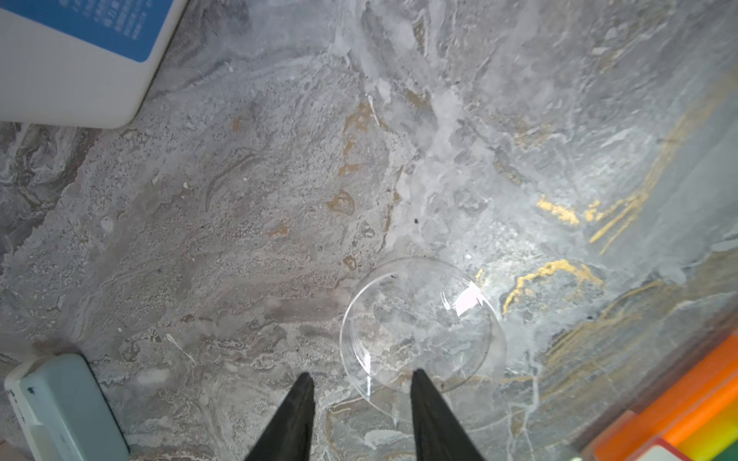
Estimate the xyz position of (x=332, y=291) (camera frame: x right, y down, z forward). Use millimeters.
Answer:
(-18, 32, 164)

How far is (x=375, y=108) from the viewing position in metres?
0.138

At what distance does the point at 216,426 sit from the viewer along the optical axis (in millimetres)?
202

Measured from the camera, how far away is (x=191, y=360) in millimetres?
193

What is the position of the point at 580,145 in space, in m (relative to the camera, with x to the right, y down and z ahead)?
(0.108, -0.043, 0.127)

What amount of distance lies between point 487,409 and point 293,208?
170 mm

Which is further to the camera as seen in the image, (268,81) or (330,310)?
(330,310)

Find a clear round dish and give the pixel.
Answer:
[419, 327]

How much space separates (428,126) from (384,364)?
5.40 inches

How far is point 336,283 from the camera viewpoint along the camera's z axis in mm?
162

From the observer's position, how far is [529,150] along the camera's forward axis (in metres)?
0.131

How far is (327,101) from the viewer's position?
141 mm

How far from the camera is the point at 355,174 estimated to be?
147 mm

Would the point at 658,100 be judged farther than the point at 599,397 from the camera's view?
No

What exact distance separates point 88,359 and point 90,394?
25mm

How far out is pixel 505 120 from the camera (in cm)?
13.0

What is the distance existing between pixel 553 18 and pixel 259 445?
0.624 ft

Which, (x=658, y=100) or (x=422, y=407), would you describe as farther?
(x=658, y=100)
